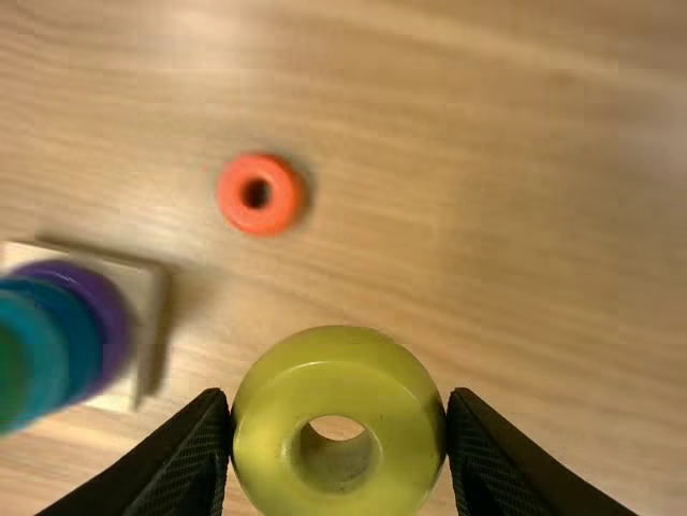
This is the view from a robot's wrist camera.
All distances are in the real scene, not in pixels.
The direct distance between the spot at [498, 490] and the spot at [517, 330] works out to 18.4 cm.
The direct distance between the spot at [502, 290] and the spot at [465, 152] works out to 7.9 cm.
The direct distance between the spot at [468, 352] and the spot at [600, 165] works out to 12.4 cm.
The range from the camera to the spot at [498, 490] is 6.7 cm.
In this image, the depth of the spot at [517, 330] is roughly 23.5 cm.
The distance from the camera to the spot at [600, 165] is 22.2 cm.
